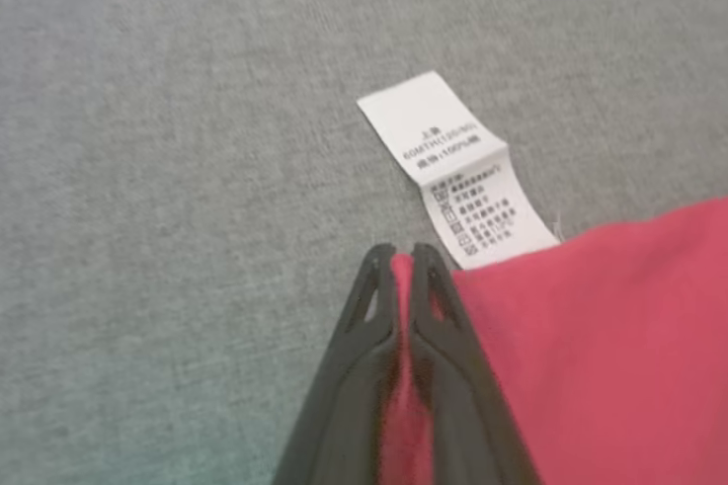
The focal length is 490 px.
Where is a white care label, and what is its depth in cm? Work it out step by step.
Location: (460, 174)
Edges: (405, 81), (511, 255)
Apparent span = √((511 − 405)² + (255 − 81)²) = 204 px
True span ≈ 5.8 cm
Depth = focal length × true span / apparent span = 490 × 5.8 / 204 = 13.9 cm
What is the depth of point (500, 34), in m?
0.151
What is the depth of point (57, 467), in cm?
9.7
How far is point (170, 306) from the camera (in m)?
0.111
